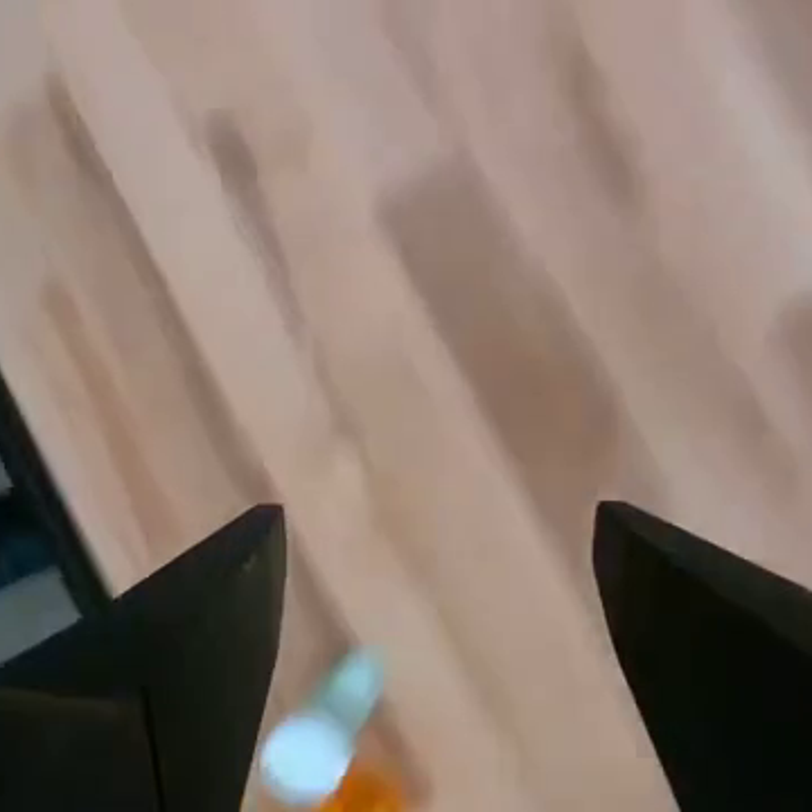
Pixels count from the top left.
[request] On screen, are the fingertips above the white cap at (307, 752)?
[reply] Yes.
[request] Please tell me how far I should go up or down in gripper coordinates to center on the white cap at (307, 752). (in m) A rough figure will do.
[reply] Down: 0.14 m.
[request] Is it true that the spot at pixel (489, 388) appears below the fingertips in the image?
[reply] No.
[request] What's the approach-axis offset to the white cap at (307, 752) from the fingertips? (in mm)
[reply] About 88 mm.
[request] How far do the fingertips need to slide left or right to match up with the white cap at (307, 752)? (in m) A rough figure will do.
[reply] Left: 0.03 m.
